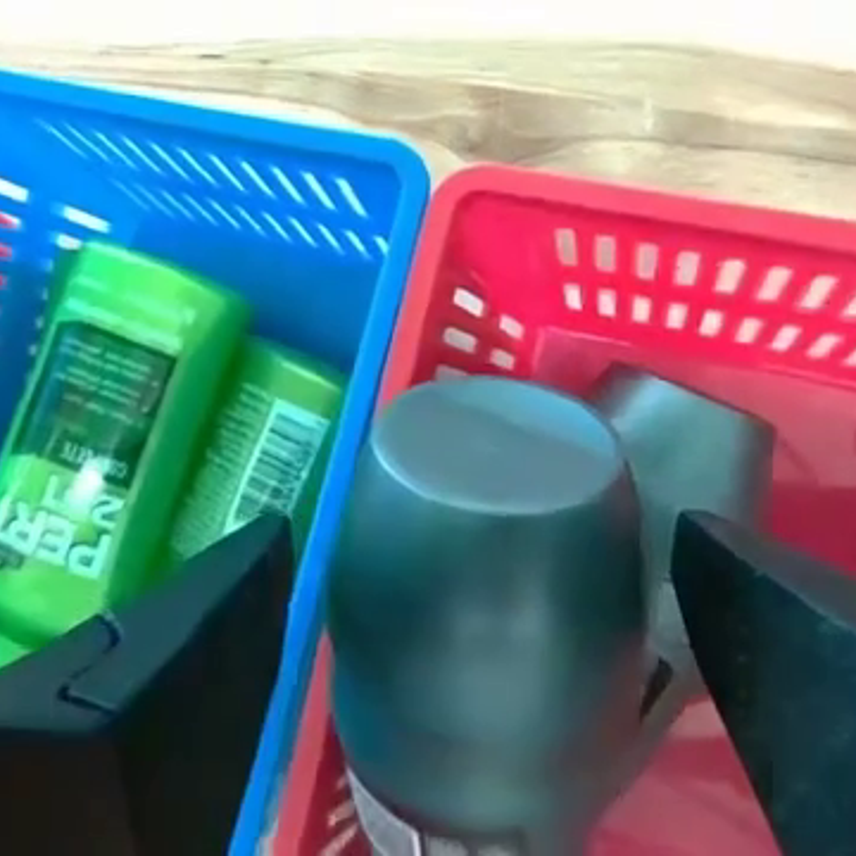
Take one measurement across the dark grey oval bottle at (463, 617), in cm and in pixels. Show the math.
Actual span ≈ 3.9 cm
Opposite edges: (329, 617), (645, 617)
Span in pixels = 645 - 329 = 316 px
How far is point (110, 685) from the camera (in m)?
0.061
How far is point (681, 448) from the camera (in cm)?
13.0
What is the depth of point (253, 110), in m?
0.203
